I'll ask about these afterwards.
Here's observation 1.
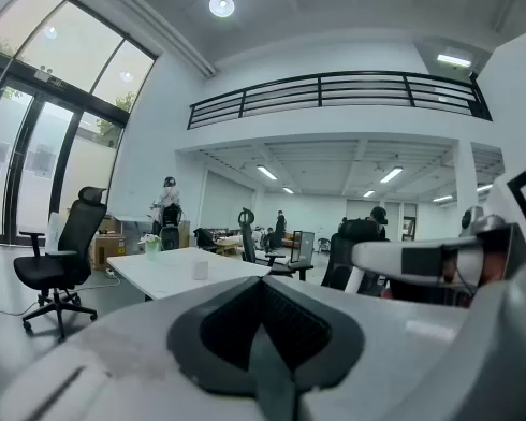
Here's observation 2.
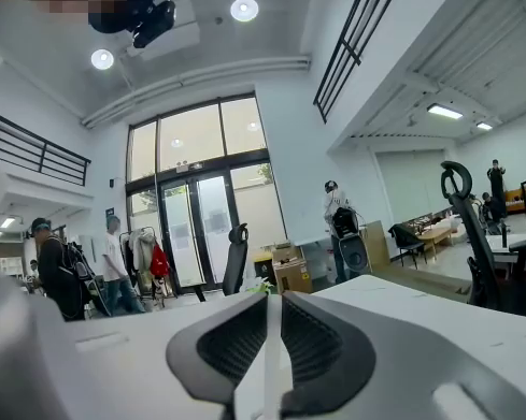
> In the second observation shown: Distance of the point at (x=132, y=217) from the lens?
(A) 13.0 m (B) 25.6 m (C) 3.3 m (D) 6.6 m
(C)
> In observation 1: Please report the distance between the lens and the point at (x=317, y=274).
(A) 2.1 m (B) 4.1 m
(B)
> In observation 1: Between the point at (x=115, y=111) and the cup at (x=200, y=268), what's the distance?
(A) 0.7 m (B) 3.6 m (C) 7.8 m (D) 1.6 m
(B)
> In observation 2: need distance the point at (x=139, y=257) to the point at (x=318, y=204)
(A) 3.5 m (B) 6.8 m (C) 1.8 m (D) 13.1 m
(A)
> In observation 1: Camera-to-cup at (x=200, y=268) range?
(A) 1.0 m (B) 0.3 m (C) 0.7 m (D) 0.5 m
(C)
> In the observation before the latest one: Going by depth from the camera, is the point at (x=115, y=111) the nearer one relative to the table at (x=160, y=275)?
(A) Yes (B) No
(B)
